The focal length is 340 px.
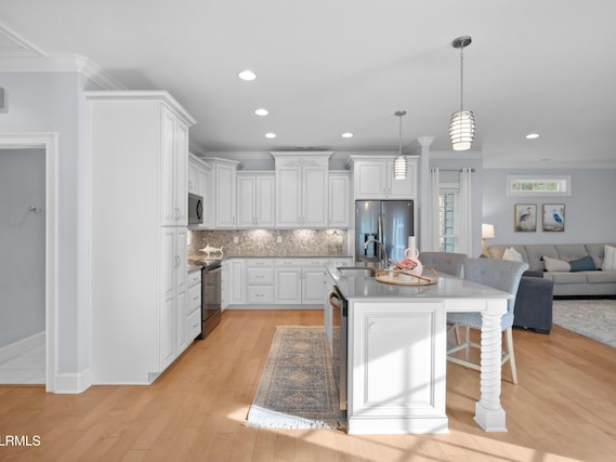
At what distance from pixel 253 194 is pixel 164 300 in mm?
3031

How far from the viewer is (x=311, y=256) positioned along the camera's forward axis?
552 cm

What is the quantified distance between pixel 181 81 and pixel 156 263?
1.69 meters

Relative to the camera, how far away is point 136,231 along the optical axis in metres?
2.85

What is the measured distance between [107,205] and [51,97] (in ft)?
3.12

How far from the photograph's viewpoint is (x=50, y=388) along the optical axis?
106 inches

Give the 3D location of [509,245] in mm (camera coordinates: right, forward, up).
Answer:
(4187, 7190, -293)

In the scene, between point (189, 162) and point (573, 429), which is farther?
point (189, 162)

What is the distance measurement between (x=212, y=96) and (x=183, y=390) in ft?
9.19

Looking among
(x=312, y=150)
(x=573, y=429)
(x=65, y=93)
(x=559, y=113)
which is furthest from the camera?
(x=312, y=150)

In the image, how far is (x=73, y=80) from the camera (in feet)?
8.90

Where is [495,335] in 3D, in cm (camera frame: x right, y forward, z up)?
(121, 224, -68)

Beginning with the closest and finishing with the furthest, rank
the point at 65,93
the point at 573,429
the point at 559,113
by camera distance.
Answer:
the point at 573,429
the point at 65,93
the point at 559,113

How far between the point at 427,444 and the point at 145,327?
7.50 feet

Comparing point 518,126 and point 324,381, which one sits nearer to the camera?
point 324,381

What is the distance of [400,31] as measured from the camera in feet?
7.77

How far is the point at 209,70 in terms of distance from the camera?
2.95m

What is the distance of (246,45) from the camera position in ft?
8.38

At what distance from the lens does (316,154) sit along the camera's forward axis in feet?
18.2

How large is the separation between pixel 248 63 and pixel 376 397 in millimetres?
2704

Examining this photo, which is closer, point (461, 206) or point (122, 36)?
point (122, 36)

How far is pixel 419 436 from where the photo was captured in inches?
85.4

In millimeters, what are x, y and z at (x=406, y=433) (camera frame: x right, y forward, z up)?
(626, 2186, -1291)
